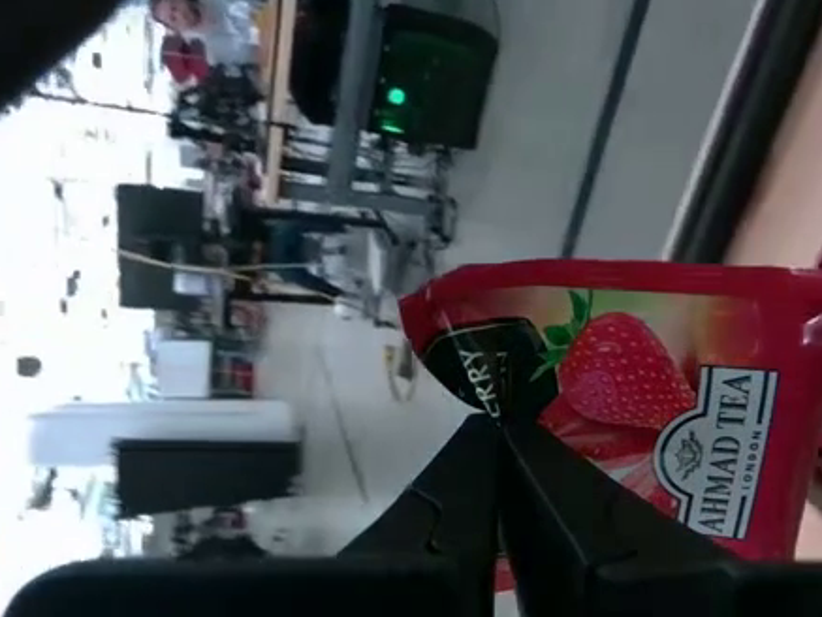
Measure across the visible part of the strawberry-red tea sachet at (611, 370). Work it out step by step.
True span: about 6.8 cm
Opposite edges: (404, 316), (819, 424)
Span in the image = sqrt((819 - 404)^2 + (424 - 316)^2) = 429 px
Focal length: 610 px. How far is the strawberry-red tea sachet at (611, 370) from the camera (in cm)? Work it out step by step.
Distance = focal length * true span / span in the image = 610 * 6.8 / 429 = 9.7 cm
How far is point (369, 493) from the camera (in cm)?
352.7
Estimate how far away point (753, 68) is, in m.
0.281
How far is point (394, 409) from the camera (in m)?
3.203
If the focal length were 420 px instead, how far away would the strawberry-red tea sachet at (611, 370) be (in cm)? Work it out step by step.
Distance = focal length * true span / span in the image = 420 * 6.8 / 429 = 6.7 cm
